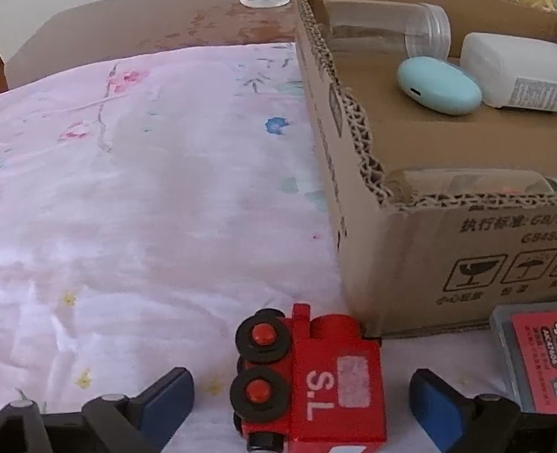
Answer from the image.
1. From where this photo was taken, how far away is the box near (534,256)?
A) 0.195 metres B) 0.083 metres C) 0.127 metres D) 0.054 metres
C)
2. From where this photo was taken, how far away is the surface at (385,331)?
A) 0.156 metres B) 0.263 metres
A)
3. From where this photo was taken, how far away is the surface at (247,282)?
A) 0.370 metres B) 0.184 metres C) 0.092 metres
B)
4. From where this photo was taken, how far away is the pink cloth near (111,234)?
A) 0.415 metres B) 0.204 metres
B)
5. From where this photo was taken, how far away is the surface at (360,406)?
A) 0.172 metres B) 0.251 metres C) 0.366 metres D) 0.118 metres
D)
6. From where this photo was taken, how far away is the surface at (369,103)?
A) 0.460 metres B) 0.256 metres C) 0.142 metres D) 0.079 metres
B)
